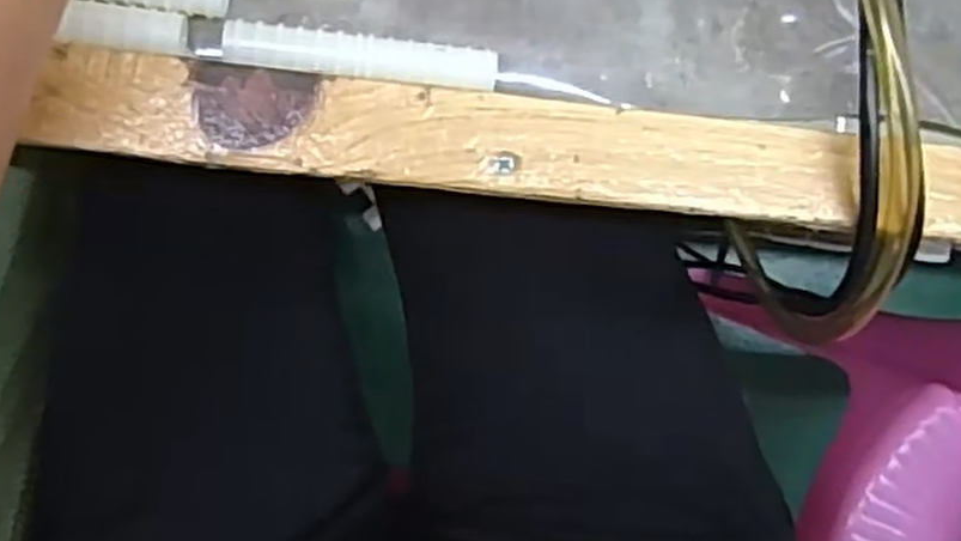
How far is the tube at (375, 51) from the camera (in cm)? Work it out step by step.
Edge pixels: (220, 39), (497, 74)
Real size: about 8.3 cm
Apparent size = sqrt((497 - 220)^2 + (74 - 39)^2) = 279 px
Focal length: about 960 px
Distance = focal length * real size / apparent size = 960 * 8.3 / 279 = 28.6 cm
